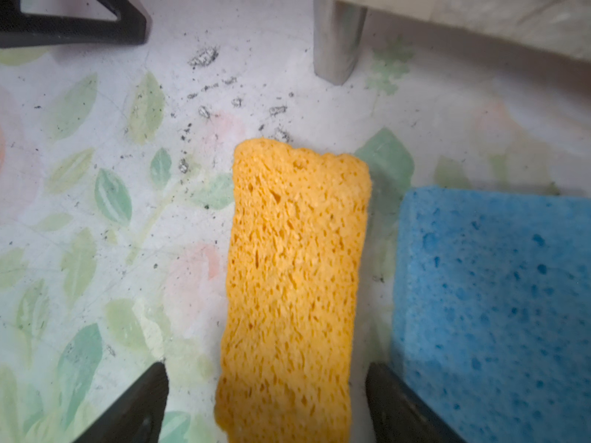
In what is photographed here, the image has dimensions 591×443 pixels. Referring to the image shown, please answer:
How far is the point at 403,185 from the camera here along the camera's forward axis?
0.130 metres

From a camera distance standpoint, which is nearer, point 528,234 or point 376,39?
point 528,234

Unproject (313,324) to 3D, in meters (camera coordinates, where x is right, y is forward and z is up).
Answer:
(0.006, 0.089, -0.035)

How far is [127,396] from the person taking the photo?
0.221ft

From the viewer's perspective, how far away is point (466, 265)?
0.110m

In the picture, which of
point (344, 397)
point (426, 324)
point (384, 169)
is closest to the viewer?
point (344, 397)

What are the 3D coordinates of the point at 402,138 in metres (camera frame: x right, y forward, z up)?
(0.053, 0.135, 0.039)

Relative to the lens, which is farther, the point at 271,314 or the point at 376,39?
the point at 376,39

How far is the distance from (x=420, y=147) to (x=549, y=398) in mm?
105

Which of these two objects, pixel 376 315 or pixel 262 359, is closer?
pixel 262 359

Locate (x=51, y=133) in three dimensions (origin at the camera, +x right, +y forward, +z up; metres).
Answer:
(-0.155, 0.143, 0.053)

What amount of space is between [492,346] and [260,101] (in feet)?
0.492

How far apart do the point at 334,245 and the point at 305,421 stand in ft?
0.186

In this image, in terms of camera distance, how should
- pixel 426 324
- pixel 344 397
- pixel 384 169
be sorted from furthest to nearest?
pixel 384 169 → pixel 426 324 → pixel 344 397

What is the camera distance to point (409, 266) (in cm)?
11.0

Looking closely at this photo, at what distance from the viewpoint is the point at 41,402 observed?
112mm

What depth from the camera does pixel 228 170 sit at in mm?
134

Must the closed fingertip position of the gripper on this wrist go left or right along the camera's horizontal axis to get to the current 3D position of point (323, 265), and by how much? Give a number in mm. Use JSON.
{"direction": "right", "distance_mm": 22}

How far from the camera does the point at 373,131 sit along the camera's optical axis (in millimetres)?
136

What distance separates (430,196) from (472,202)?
1.7 centimetres

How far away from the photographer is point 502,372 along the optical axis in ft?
0.332

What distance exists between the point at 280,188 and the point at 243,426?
8.2cm

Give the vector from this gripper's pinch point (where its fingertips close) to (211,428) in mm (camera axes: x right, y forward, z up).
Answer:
(-28, 18, -36)

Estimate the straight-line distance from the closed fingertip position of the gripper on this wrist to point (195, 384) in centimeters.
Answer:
4.7

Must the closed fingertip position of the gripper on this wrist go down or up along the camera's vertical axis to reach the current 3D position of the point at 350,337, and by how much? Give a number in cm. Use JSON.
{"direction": "up", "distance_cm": 1.8}

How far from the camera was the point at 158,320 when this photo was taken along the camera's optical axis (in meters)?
0.119

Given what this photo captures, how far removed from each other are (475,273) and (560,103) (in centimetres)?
9.2
